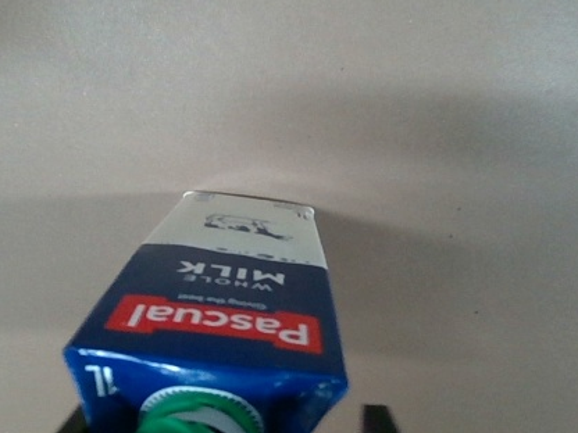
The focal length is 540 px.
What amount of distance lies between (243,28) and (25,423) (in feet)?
0.95

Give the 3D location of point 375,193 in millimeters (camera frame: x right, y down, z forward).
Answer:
(50, -13, 313)

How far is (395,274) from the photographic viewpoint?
1.066 ft

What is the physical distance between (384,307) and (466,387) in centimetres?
7.9

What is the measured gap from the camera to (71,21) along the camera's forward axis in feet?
0.94

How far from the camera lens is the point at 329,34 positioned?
11.45 inches

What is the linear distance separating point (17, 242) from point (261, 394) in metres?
0.25

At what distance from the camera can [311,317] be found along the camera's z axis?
0.16 meters

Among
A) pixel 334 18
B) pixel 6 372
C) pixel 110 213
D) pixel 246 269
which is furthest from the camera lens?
pixel 6 372

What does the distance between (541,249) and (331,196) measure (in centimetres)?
12.9

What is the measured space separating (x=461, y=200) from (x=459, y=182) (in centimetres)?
1.1

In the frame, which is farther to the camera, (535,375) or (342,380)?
(535,375)

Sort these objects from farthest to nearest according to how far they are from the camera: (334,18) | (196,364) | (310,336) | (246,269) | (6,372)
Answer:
(6,372) > (334,18) > (246,269) > (310,336) > (196,364)

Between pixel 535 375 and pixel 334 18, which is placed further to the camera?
pixel 535 375

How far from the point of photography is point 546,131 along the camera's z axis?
30.5 cm

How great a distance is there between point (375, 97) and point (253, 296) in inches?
6.64

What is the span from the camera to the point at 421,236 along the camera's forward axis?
0.32 meters

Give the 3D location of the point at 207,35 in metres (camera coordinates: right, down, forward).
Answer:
(-0.044, -0.097, 0.290)

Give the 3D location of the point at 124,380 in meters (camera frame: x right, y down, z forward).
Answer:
(-0.040, 0.040, 0.128)

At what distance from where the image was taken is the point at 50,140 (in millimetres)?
302

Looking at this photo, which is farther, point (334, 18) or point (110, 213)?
point (110, 213)

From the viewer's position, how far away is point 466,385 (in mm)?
344

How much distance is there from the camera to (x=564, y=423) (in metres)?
0.35
